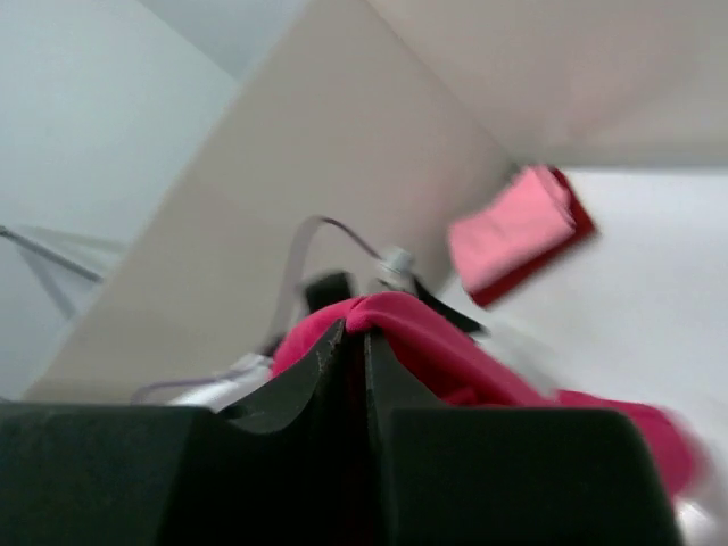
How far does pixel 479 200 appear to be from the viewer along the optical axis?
1.010 meters

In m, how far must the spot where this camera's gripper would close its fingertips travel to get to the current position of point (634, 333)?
0.567

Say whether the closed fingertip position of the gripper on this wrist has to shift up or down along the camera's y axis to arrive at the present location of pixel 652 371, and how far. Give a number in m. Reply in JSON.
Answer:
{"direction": "down", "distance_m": 0.106}

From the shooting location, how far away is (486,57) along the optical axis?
732mm

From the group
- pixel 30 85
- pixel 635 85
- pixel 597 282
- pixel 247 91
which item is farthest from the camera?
pixel 30 85

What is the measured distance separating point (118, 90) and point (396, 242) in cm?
131.7

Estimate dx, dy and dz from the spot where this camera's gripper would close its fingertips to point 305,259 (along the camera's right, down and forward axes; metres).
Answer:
(-0.128, -0.038, 0.723)

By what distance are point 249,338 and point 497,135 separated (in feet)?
2.189

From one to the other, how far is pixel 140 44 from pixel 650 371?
1856 mm

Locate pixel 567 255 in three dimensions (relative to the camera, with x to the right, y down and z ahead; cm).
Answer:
(32.4, -2.4, 74.6)

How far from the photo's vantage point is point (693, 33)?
479 mm

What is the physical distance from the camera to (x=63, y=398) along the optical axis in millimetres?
751

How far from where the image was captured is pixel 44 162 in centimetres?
154.8

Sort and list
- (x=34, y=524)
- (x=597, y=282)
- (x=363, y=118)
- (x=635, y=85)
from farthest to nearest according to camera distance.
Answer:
(x=363, y=118), (x=597, y=282), (x=635, y=85), (x=34, y=524)

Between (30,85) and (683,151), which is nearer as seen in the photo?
(683,151)

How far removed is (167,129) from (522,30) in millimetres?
1481

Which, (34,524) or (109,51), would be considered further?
(109,51)

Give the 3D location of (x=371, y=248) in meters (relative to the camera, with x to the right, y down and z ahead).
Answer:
(-0.006, -0.044, 0.923)

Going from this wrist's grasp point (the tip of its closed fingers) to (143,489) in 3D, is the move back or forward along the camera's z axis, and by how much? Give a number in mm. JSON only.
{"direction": "back", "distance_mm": 111}

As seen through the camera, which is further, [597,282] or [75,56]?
[75,56]

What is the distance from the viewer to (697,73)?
52.0 centimetres

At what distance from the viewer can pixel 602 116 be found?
693mm

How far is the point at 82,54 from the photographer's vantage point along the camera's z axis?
1538mm

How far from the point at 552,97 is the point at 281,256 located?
54.9 cm

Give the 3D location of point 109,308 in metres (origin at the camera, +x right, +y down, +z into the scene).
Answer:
(-0.446, 0.066, 0.747)

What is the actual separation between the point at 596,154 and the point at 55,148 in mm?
1713

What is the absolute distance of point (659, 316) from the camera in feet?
1.885
